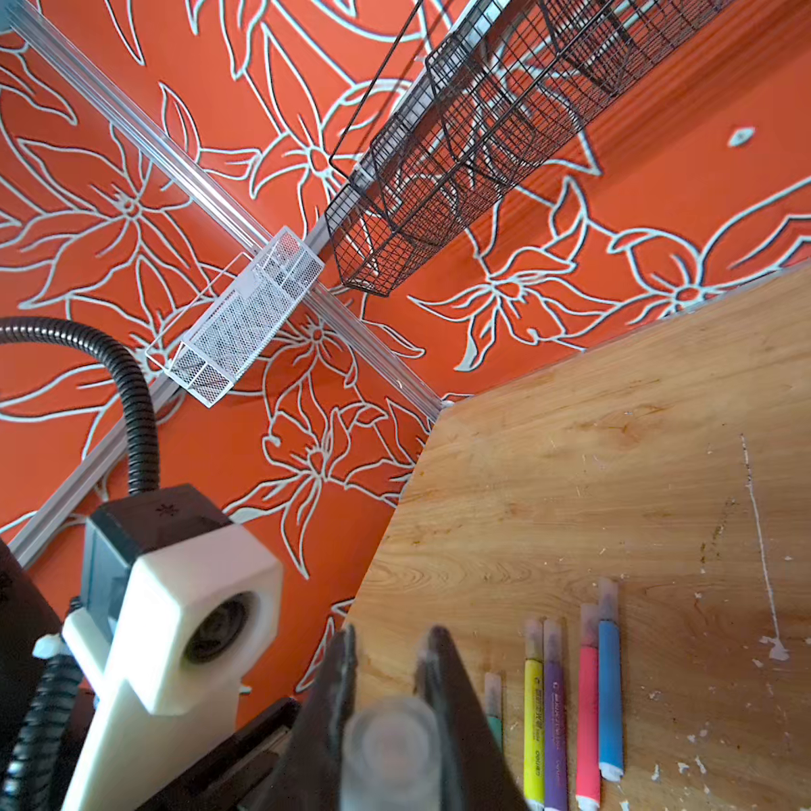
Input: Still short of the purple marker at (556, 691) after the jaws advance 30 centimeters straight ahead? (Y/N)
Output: N.
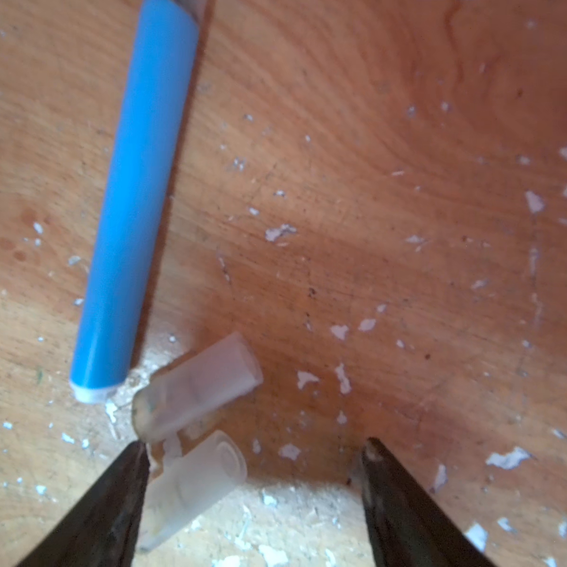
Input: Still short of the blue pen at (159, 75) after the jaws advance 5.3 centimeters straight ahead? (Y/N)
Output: N.
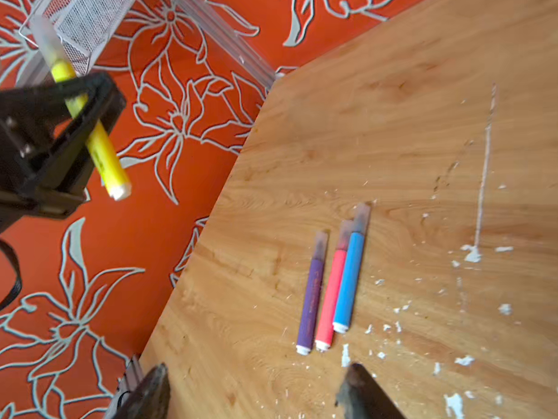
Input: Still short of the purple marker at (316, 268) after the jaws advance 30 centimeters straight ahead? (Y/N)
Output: N.
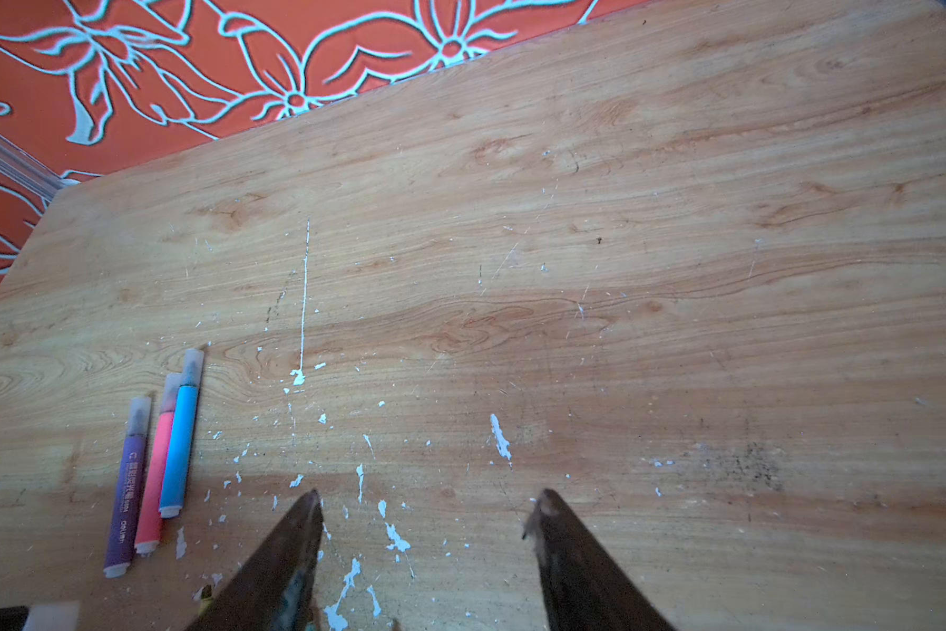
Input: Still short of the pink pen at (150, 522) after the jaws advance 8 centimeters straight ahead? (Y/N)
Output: Y.
